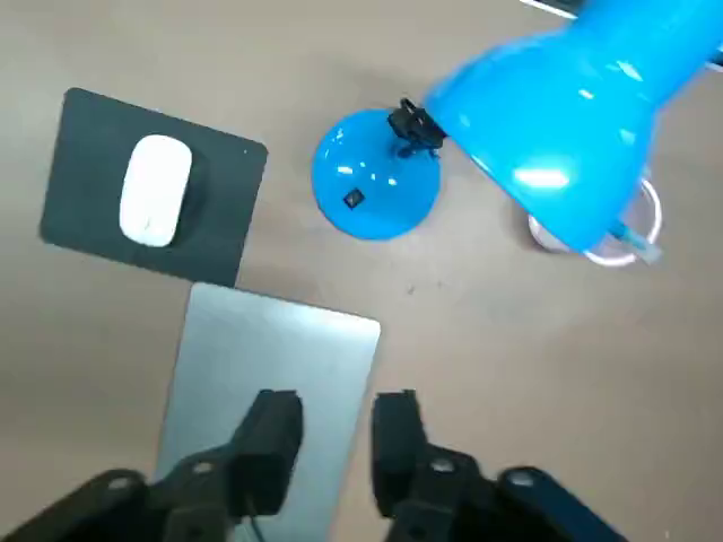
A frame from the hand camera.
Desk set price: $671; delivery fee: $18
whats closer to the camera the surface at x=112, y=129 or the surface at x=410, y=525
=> It looks like the surface at x=410, y=525 is nearer.
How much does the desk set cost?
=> The desk set costs $671.
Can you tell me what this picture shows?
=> A robot gripper reaches over a tabletop holding a bright blue lamp, a white mouse on a dark pad and a flat silver rectangular object.
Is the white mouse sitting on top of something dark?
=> Yes, the white mouse is sitting on a dark pad.
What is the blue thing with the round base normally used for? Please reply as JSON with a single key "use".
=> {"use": "lighting up a desk or work area"}
